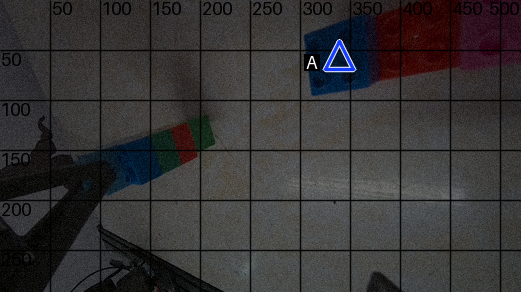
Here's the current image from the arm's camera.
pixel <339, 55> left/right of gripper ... Right.
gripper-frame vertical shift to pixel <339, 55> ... Up 8.0 cm.
